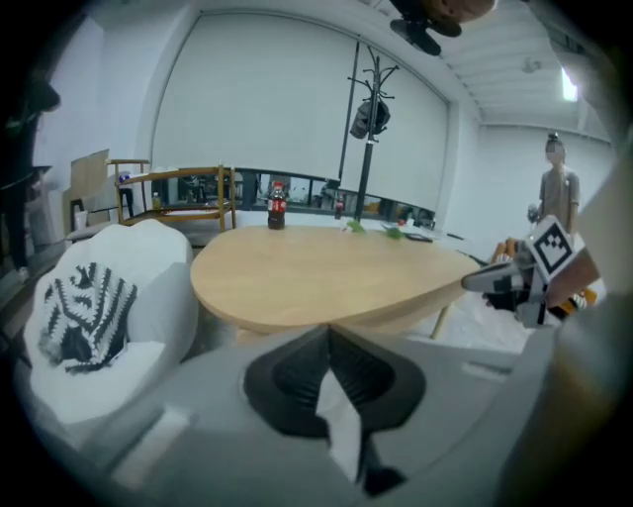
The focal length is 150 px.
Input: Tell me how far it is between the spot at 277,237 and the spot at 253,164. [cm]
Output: 101 cm.
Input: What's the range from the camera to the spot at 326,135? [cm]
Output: 115 cm.
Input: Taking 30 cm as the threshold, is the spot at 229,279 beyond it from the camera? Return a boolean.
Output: False
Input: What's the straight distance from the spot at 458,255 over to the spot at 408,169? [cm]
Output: 154 cm.
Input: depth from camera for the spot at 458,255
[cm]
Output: 50 cm.
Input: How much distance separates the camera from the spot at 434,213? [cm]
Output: 200 cm.
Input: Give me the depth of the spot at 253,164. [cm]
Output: 106 cm.
